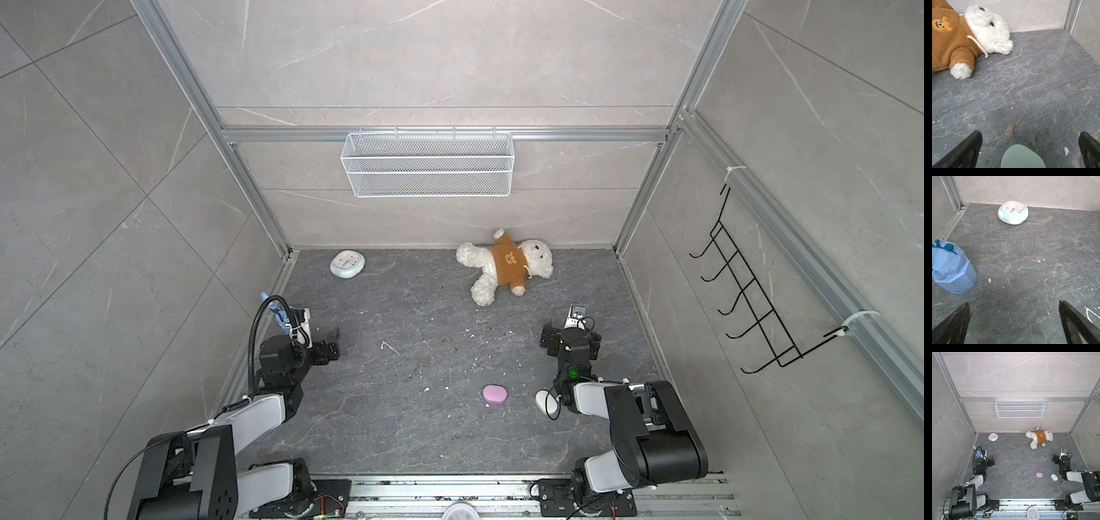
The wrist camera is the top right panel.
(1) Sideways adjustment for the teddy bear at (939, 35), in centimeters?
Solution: That's 18.6cm to the left.
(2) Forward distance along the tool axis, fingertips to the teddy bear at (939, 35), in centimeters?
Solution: I'd say 16.5cm.
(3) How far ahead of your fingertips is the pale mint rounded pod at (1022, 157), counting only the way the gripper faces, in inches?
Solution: 0.5in or so.
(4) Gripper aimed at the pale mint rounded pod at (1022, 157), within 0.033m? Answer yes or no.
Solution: no
